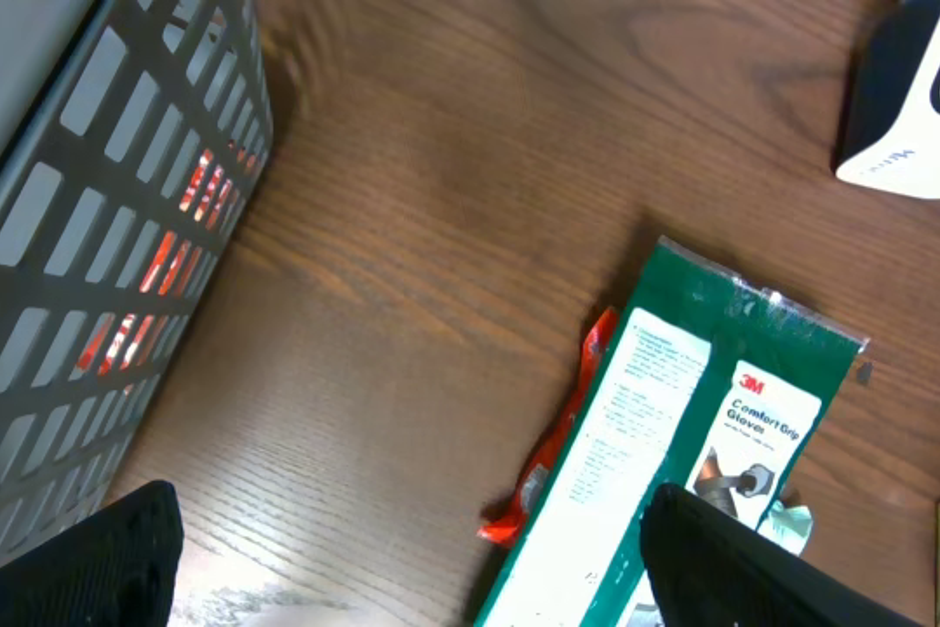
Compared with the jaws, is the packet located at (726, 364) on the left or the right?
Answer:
To reach the packet located at (726, 364), the hand has to go right.
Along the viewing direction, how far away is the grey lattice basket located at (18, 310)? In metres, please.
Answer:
The camera is separated from the grey lattice basket by 0.149 metres.
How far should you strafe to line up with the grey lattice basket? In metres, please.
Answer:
The horizontal offset in the image from the tool tip to the grey lattice basket is 0.103 metres left.
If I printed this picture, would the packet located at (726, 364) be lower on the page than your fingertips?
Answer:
No.
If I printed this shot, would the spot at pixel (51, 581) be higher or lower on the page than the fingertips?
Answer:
The spot at pixel (51, 581) is lower in the shot.
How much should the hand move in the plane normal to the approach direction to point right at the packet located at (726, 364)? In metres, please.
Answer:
The alignment correction needed for the packet located at (726, 364) in gripper coordinates is 0.187 metres right and 0.100 metres down.
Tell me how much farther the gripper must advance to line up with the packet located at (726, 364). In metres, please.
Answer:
The forward offset of the packet located at (726, 364) from the gripper's fingertips along the tool axis is 0.212 metres.
